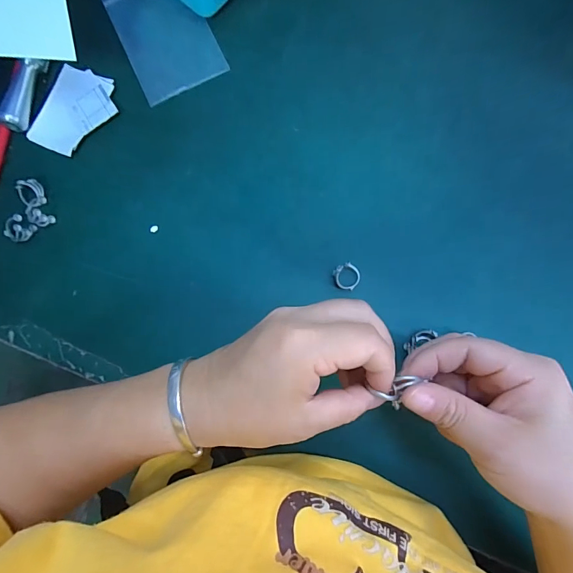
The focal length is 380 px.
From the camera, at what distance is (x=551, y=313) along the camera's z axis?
317 millimetres

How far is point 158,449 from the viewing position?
191mm

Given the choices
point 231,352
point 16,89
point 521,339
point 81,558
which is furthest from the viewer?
point 16,89

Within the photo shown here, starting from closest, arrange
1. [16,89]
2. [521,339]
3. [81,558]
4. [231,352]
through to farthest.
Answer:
[81,558] < [231,352] < [521,339] < [16,89]

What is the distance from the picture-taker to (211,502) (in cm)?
16.4

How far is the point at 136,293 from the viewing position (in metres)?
0.34

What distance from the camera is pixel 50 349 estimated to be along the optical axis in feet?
1.07

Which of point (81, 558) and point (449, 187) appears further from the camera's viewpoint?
point (449, 187)

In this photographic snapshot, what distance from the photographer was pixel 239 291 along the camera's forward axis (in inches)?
12.90

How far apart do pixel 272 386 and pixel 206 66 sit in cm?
31.4

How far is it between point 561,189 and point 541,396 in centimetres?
23.9

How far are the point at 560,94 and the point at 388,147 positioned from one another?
155mm

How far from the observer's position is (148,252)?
0.34 metres

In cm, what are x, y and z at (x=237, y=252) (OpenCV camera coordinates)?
(-4.3, -2.9, 33.4)

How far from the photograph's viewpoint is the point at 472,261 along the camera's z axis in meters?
0.32

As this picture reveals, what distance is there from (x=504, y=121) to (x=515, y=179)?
0.05m

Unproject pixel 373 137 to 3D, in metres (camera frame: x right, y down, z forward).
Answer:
(0.078, -0.132, 0.347)

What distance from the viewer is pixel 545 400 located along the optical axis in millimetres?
182

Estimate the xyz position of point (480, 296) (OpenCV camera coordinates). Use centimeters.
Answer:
(16.4, 1.0, 31.6)

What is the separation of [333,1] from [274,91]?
10.1 centimetres

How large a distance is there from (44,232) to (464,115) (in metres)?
0.39

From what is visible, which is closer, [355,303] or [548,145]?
[355,303]

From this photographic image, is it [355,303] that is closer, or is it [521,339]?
[355,303]
